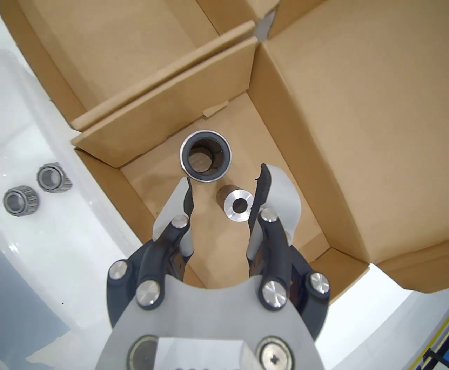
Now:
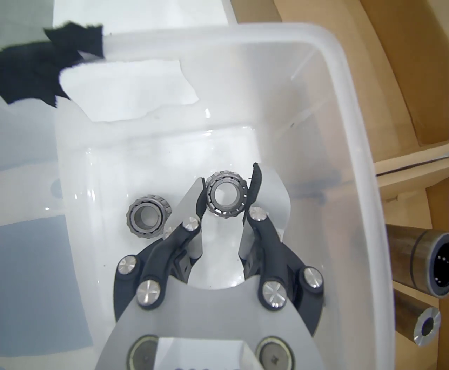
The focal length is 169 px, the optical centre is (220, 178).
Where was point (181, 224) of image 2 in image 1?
on the gripper
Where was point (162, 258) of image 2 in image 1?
on the gripper
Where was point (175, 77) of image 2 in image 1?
out of view
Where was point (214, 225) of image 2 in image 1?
[68, 189]
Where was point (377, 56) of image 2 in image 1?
out of view
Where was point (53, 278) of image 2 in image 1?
out of view
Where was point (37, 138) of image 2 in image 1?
out of view
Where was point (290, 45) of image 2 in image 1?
out of view
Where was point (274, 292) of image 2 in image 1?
on the gripper
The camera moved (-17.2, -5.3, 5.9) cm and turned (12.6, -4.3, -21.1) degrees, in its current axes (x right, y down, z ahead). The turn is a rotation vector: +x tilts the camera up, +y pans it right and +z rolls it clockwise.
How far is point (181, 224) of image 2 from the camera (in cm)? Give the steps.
Match in image 1: it moves with the camera, so can't triangulate
Depth ~ 8.7 cm
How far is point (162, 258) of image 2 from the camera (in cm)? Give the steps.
Match in image 1: it moves with the camera, so can't triangulate
Depth ~ 7.1 cm
